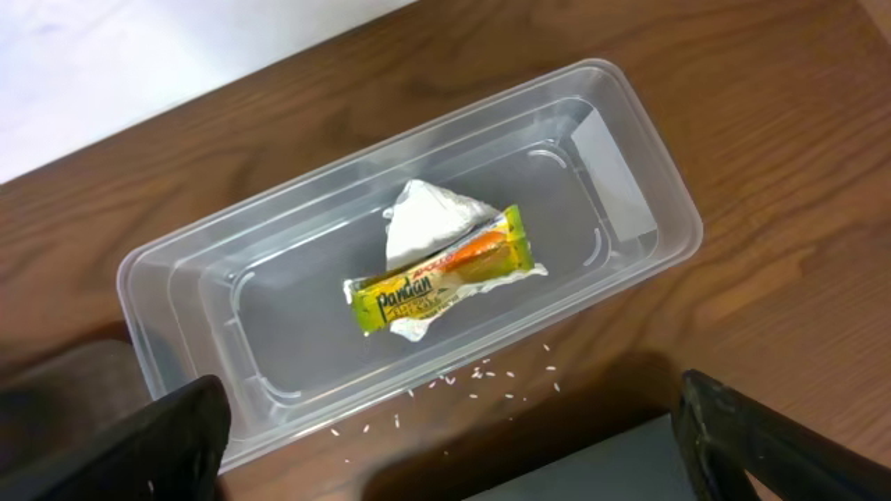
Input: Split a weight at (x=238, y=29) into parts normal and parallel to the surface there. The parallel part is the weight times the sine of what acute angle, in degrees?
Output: Roughly 89 degrees.
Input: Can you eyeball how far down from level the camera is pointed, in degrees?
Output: Roughly 82 degrees.
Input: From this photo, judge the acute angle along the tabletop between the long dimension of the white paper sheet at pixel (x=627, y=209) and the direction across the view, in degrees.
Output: Roughly 59 degrees.
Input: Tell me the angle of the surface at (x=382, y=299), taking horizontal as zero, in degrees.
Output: Roughly 12 degrees.
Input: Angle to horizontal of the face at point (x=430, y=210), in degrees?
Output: Roughly 18 degrees.
